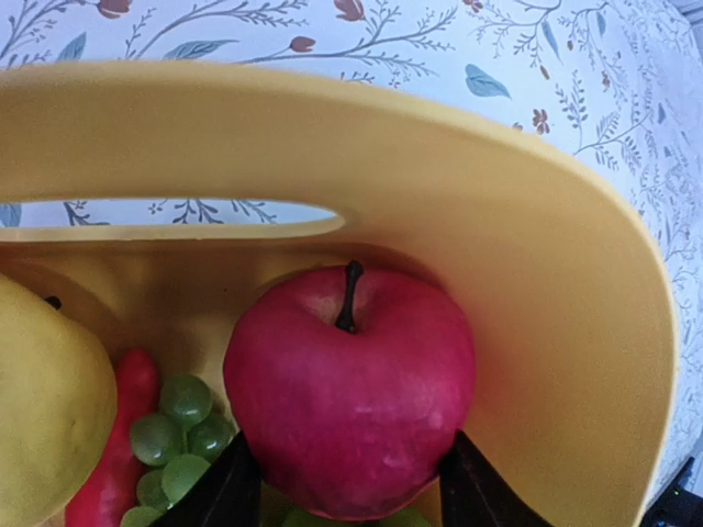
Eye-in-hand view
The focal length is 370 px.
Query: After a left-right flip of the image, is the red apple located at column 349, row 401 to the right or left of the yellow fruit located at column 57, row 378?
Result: left
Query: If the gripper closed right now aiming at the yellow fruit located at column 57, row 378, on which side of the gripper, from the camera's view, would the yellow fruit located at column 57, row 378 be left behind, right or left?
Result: left
